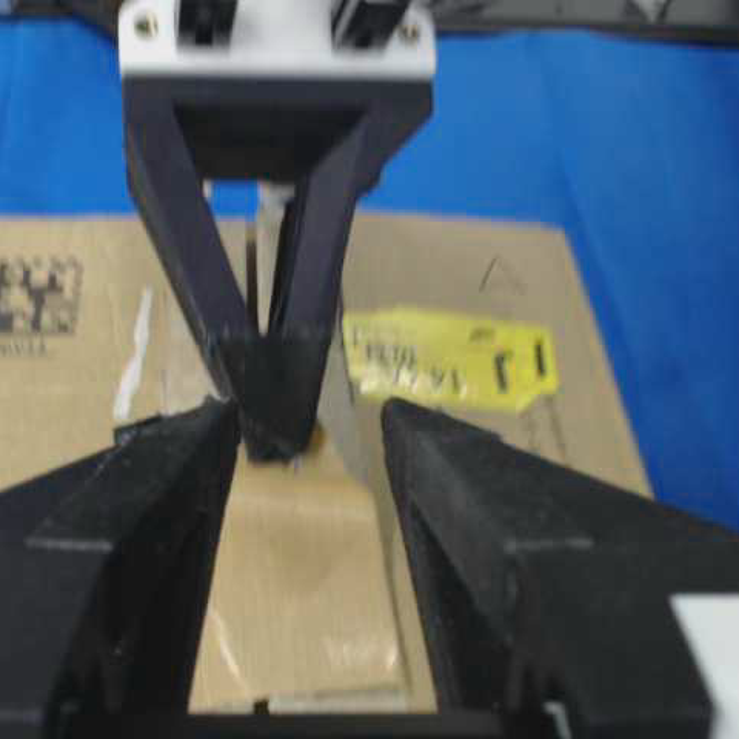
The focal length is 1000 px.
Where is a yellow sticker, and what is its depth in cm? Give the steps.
Location: (442, 362)
Endpoints: (347, 349), (558, 371)
Apparent span = √((558 − 347)² + (371 − 349)²) = 212 px
Actual span ≈ 6.1 cm
Distance from the camera = focal length × actual span ÷ apparent span = 1000 × 6.1 ÷ 212 = 28.8 cm
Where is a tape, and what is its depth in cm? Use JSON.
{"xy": [296, 571], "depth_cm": 23.0}
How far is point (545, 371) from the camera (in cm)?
28.3
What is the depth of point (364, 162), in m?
0.20
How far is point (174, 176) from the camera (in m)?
0.20
